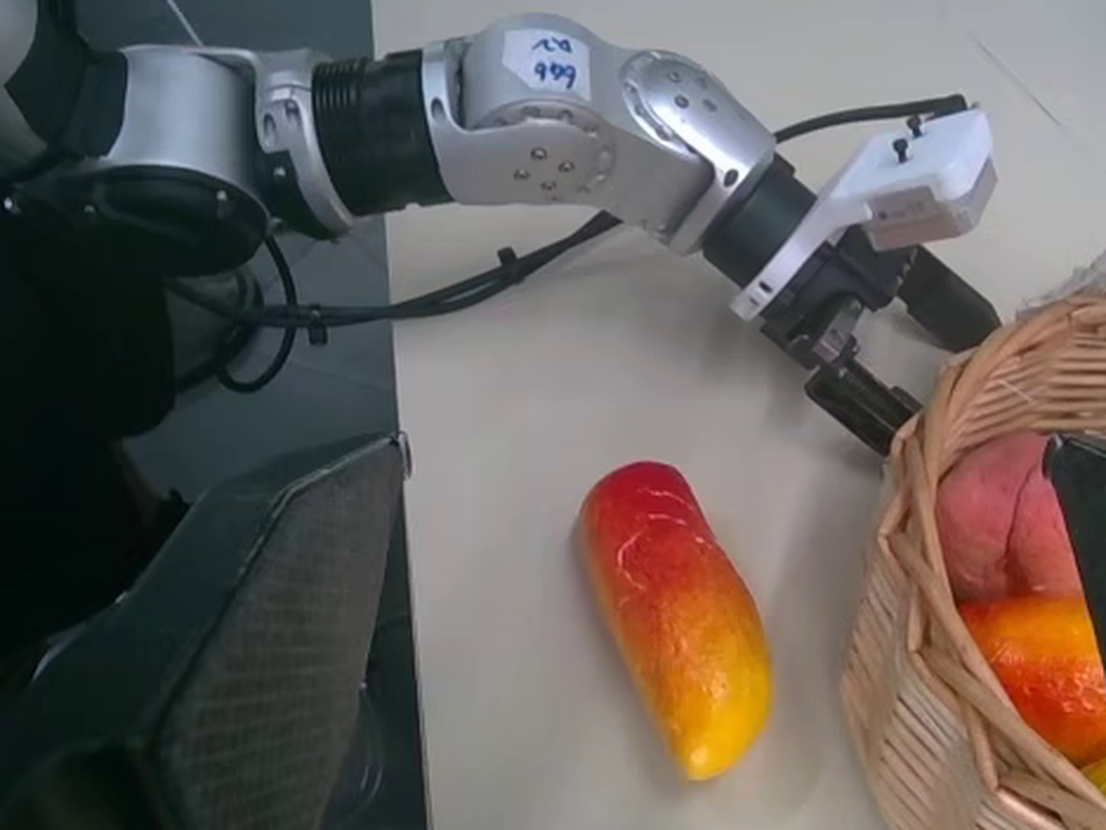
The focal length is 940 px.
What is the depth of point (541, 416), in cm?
38.9
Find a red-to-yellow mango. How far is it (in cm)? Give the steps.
Pixel: (675, 602)
Opposite edges: (615, 473), (745, 751)
Apparent size = √((745 - 615)² + (751 - 473)²) = 307 px
True size ≈ 10.1 cm
Distance from the camera = focal length · true size / apparent size = 940 · 10.1 / 307 = 30.9 cm
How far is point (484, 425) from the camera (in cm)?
38.7
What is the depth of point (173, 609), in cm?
6.2
